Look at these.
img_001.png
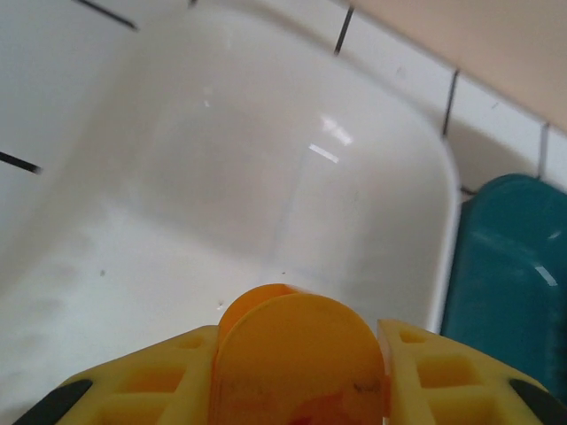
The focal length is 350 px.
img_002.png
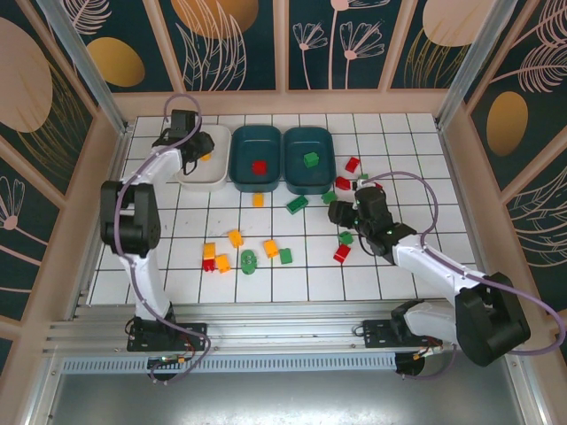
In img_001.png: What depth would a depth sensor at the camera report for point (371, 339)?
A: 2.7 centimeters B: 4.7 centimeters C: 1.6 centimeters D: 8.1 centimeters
D
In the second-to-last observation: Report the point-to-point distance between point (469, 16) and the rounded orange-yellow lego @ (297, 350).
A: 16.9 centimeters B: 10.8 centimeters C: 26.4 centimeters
C
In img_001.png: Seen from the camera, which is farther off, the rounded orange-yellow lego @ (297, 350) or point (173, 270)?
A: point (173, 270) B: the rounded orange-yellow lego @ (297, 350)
A
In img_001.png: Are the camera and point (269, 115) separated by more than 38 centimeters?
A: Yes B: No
B
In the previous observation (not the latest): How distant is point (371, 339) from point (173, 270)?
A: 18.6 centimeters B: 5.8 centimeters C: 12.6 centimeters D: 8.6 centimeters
C
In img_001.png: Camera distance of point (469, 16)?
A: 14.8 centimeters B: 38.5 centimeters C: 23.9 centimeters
C
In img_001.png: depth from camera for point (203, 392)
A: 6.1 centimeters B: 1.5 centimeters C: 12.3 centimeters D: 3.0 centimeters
A
